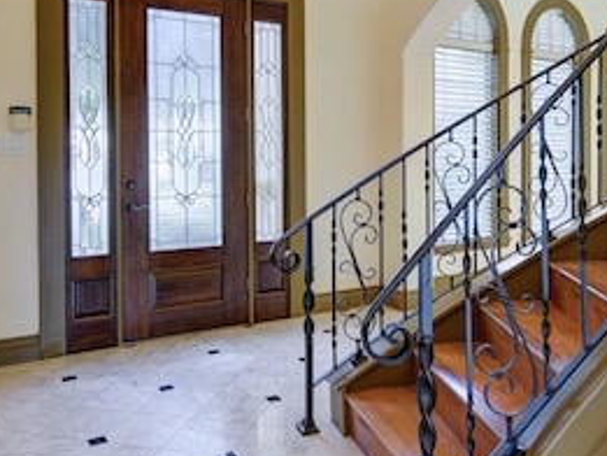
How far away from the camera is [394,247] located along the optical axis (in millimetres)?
5045

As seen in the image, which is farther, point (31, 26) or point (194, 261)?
point (194, 261)

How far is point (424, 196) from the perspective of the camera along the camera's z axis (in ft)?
16.7

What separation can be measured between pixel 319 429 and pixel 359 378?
0.31m

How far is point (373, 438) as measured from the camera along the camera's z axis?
264 centimetres

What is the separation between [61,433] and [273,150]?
8.28ft

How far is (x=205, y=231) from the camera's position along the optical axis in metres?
4.48

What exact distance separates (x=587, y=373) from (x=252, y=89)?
11.0ft

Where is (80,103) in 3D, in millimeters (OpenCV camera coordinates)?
(-1522, -866, 3925)

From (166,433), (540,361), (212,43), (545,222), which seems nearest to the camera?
(545,222)

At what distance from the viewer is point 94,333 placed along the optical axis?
4123mm

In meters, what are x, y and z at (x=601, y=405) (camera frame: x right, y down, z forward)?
(0.84, 0.49, 1.72)

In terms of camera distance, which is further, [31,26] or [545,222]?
[31,26]

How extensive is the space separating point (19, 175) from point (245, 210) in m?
1.62

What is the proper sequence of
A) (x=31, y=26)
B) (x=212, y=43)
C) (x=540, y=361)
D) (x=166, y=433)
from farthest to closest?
(x=212, y=43)
(x=31, y=26)
(x=166, y=433)
(x=540, y=361)

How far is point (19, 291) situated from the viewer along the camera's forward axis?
12.6ft

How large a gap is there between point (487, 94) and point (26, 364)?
4962 mm

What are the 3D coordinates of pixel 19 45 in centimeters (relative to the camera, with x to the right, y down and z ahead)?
(-183, -119, 366)

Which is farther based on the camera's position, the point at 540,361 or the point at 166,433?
the point at 166,433

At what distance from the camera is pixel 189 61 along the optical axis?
4267 millimetres

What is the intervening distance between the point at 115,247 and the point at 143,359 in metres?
0.79

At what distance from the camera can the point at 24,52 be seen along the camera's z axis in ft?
12.1

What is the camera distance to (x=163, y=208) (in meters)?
4.30
